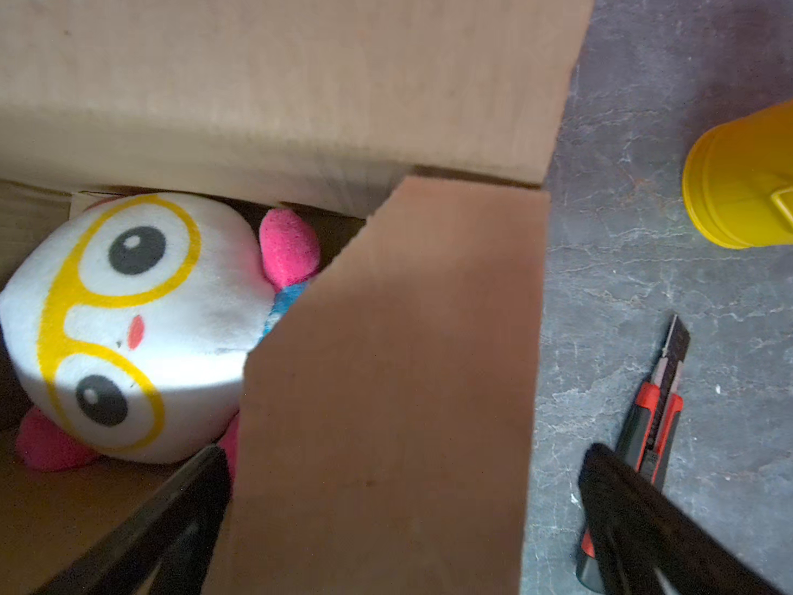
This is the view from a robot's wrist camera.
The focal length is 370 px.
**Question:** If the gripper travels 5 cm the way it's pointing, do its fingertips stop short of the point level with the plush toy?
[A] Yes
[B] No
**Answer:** [A] Yes

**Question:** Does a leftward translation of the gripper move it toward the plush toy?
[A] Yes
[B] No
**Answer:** [A] Yes

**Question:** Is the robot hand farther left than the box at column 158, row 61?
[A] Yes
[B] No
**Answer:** [B] No

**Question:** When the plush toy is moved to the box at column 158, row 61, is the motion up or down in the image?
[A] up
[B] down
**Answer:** [A] up

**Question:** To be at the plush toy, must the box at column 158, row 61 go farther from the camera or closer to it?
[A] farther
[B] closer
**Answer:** [A] farther

